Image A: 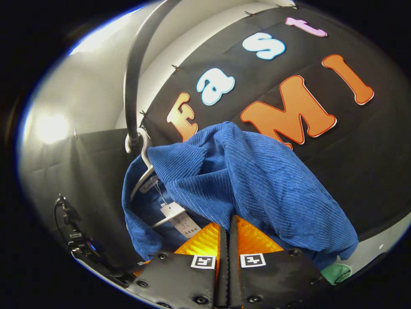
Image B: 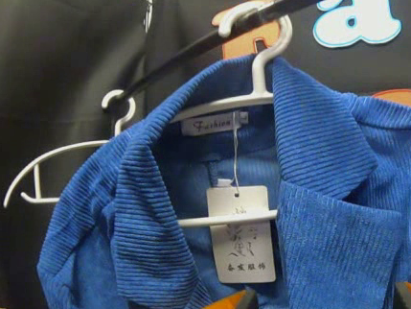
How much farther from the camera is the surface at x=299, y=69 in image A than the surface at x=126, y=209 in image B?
0.190 metres

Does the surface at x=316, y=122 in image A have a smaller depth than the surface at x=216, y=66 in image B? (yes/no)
No

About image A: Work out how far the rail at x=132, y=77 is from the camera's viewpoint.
Roughly 0.117 metres

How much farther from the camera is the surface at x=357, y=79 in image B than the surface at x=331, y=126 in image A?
0.277 metres

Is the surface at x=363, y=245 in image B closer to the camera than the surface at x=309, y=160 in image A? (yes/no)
Yes

